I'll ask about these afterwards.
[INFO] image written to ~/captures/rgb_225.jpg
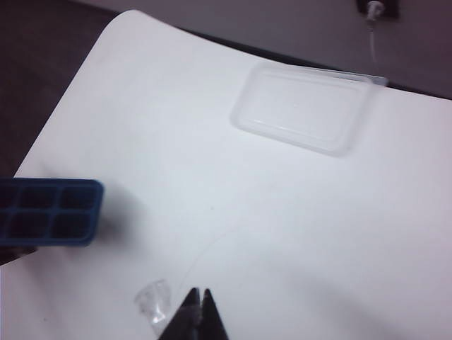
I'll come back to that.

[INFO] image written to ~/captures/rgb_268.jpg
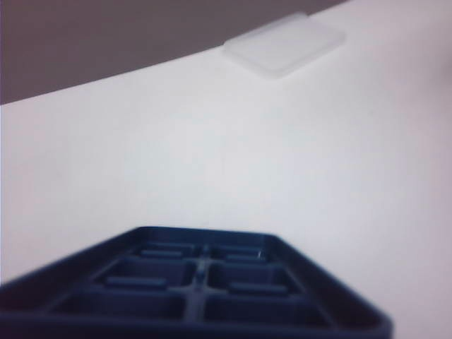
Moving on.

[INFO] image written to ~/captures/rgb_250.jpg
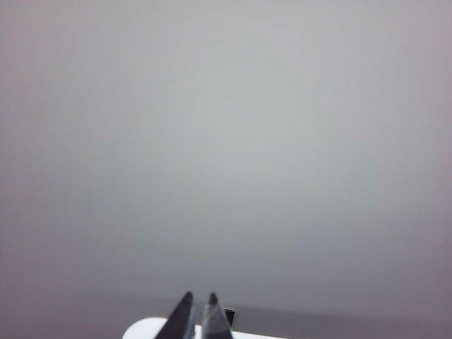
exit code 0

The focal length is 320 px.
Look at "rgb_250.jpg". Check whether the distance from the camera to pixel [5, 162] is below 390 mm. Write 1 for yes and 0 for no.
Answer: 0
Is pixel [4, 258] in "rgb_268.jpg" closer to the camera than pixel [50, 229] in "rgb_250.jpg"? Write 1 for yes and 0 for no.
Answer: 1
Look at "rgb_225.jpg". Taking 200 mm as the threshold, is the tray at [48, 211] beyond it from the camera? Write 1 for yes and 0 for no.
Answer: 1
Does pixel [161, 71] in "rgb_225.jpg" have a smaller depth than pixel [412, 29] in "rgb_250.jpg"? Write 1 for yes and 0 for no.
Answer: 1
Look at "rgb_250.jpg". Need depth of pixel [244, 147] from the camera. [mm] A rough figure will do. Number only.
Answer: 740
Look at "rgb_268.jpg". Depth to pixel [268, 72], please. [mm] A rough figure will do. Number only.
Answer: 276
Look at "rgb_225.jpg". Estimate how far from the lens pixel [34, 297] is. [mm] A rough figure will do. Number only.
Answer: 361
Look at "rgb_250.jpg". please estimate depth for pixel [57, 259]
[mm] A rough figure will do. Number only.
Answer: 846
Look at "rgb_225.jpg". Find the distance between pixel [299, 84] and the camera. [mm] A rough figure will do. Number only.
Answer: 291
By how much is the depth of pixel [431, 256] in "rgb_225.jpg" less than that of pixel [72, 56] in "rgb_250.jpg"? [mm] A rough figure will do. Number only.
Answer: 497
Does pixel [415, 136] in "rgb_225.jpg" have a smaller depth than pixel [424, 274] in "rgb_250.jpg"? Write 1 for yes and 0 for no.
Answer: 1
